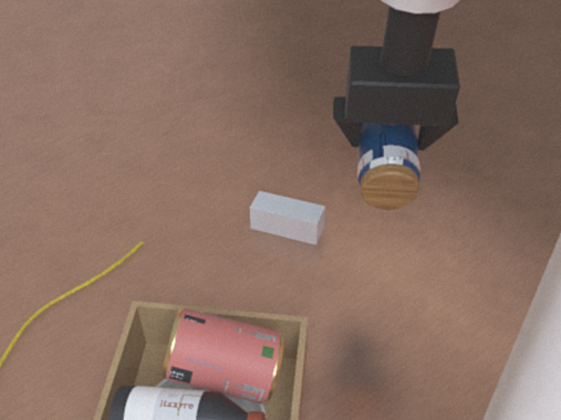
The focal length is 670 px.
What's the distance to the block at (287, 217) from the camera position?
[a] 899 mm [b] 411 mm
a

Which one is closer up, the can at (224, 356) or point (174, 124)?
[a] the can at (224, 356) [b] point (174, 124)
a

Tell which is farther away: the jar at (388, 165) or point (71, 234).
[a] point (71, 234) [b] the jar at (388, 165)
a

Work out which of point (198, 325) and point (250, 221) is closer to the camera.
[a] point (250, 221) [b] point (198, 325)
b

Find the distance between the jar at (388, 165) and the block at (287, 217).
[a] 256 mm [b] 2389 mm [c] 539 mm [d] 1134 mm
a

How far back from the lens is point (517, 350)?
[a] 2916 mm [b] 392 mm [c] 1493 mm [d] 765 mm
b

